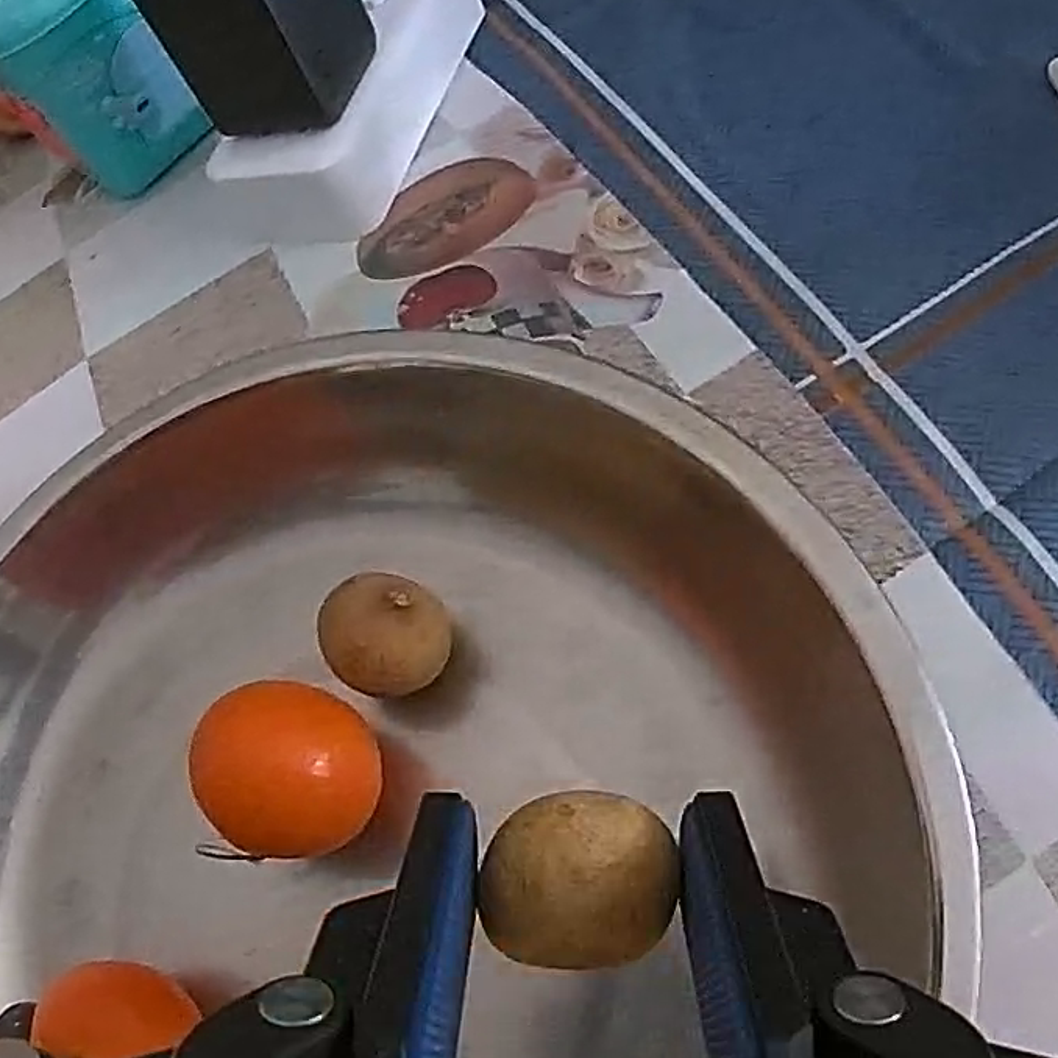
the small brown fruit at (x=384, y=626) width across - 1.0in.
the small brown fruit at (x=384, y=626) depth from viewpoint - 7.1in.
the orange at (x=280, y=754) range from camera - 6.4in.
